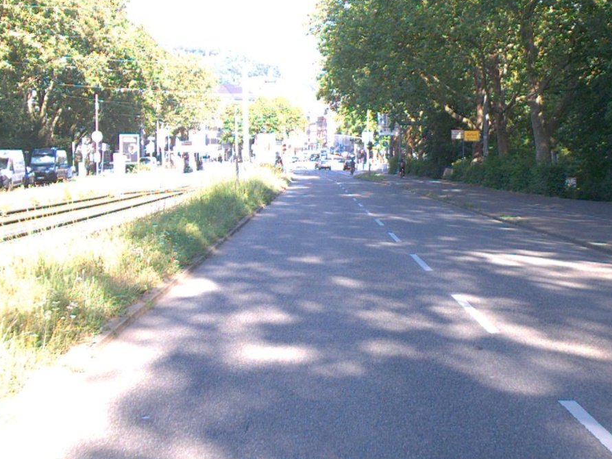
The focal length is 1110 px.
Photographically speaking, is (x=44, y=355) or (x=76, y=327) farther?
(x=76, y=327)

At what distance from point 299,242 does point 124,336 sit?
36.7 ft

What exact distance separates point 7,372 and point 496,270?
378 inches

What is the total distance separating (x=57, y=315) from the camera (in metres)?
9.01

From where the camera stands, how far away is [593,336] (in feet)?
32.4

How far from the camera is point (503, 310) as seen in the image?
11.6 metres

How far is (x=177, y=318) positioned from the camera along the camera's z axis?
427 inches

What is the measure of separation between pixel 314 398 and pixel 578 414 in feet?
5.55

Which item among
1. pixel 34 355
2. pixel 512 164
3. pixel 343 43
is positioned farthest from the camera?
pixel 343 43

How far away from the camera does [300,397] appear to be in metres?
7.27

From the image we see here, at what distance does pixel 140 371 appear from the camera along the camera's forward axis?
27.0ft

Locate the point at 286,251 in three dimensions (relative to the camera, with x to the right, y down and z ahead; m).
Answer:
(-0.33, 0.35, 18.73)

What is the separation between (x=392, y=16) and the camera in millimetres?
48652

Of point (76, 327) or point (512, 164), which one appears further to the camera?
point (512, 164)

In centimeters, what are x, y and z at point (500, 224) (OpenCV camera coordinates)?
(487, -12, 2755)

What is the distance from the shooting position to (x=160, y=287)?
1310cm

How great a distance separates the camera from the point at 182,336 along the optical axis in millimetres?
9963

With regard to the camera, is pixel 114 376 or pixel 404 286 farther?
pixel 404 286

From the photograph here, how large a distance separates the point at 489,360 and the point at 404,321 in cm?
211

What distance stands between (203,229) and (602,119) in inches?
1172

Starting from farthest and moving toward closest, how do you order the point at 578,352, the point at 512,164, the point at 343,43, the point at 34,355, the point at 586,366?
the point at 343,43 > the point at 512,164 > the point at 578,352 > the point at 586,366 > the point at 34,355

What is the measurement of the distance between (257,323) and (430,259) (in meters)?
7.28

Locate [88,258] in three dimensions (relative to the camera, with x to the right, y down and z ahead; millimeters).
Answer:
(-2470, 309, 12698)
